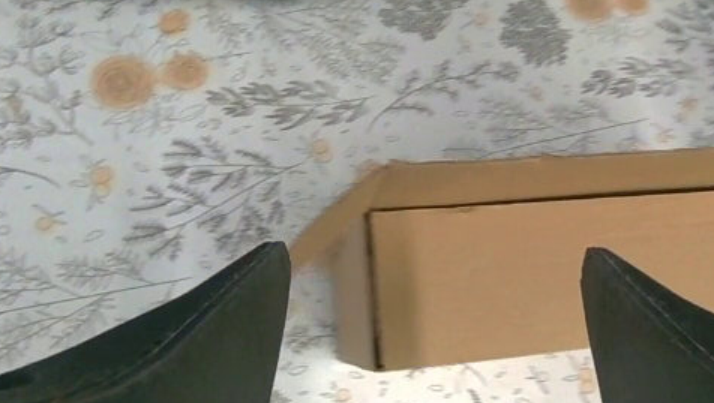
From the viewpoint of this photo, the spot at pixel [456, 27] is 48.7 cm away.
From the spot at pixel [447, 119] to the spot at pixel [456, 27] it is 7.7 cm.
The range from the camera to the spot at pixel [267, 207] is 43.7 cm.
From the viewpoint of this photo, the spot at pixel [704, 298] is 25.5 cm away.
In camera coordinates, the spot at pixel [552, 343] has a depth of 24.6 cm.
